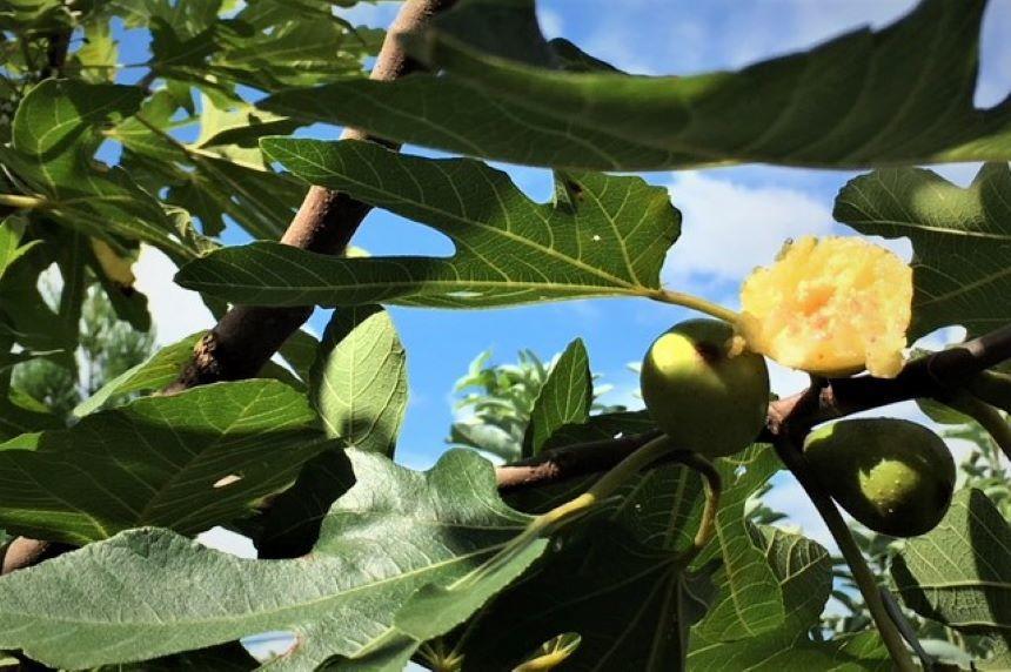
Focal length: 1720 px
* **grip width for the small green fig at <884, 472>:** 3.3 centimeters
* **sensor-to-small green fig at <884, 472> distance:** 50.5 centimeters
